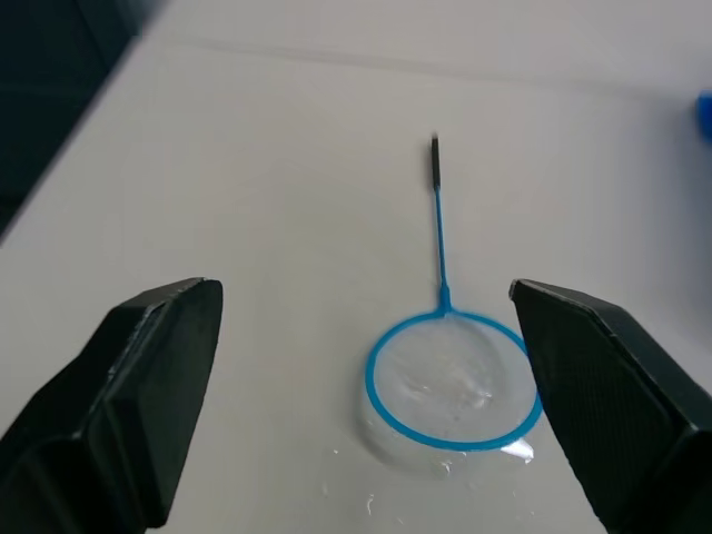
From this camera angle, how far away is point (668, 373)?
2.38 inches

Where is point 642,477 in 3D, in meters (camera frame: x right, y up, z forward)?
(0.042, -0.031, 0.060)

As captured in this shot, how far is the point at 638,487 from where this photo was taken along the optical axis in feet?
0.200

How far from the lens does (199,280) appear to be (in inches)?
3.44

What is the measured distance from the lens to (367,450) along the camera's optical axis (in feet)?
0.568

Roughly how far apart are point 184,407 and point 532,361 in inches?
2.73

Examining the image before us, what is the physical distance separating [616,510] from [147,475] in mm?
71

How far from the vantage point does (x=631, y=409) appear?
0.203ft

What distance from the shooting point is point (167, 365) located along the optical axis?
6.8 cm

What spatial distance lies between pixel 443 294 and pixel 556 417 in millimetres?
128

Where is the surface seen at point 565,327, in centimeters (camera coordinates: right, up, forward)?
(4.0, -1.2, 7.8)

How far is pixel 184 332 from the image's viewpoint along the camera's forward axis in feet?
0.248

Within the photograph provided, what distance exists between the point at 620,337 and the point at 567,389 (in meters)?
0.016

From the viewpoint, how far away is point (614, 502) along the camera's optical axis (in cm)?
6.5

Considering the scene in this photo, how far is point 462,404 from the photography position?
0.609ft

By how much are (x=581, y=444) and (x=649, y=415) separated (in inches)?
0.67

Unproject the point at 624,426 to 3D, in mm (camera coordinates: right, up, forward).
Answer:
(41, -24, 63)

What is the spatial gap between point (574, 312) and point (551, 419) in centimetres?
2.3
